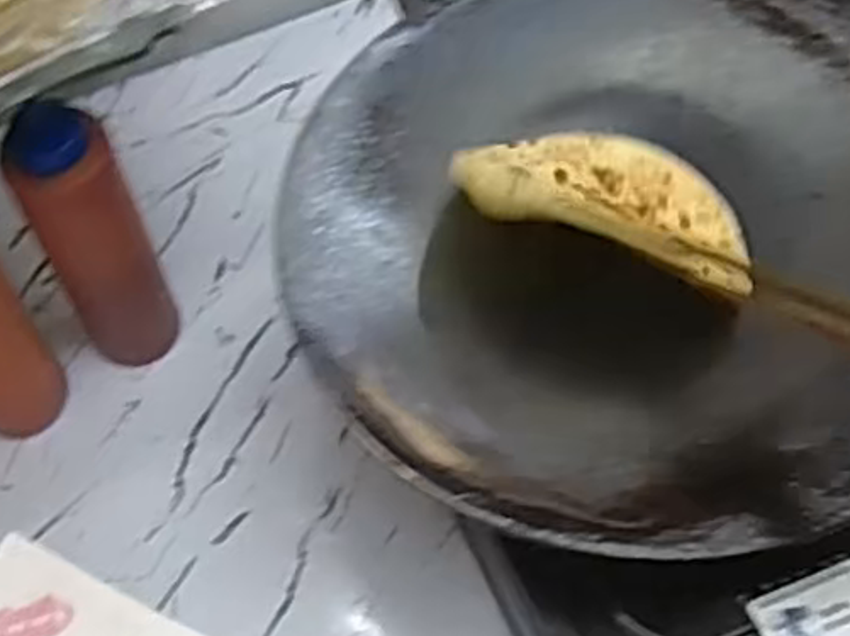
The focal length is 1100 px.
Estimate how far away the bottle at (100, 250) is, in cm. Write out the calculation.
Edges: (30, 102), (149, 364)
Actual size ≈ 16.2 cm
Apparent size = √((149 − 30)² + (364 − 102)²) = 288 px
Distance = focal length × actual size ÷ apparent size = 1100 × 16.2 ÷ 288 = 61.9 cm
